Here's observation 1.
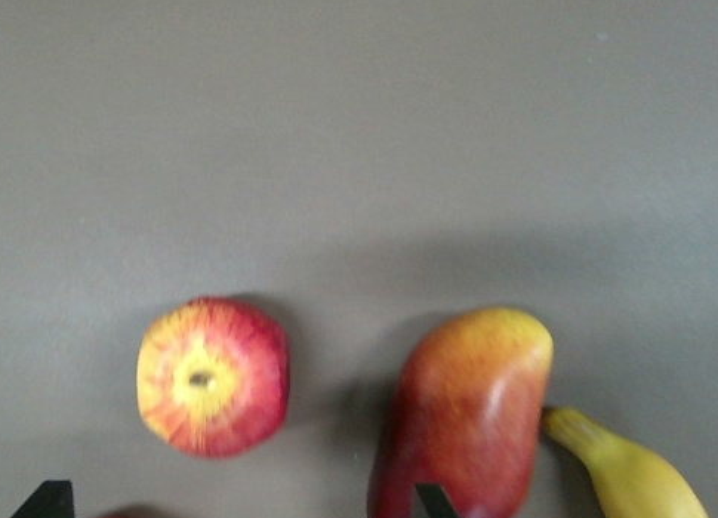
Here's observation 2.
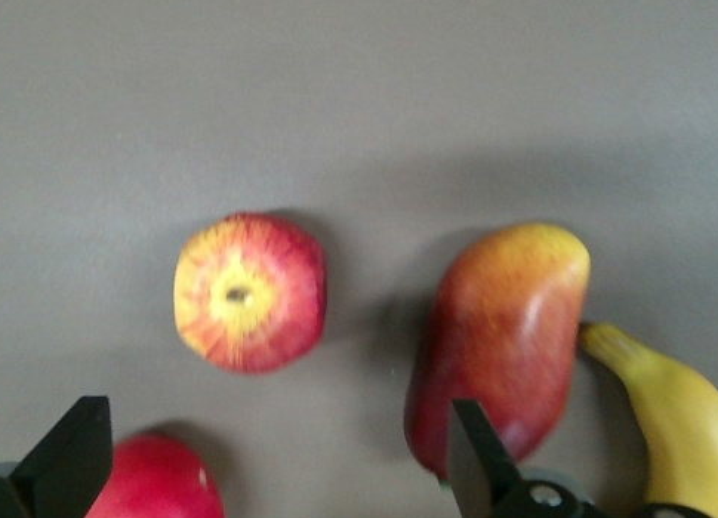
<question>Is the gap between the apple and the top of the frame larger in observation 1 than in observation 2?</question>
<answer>yes</answer>
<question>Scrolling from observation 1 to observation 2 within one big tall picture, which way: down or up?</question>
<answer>down</answer>
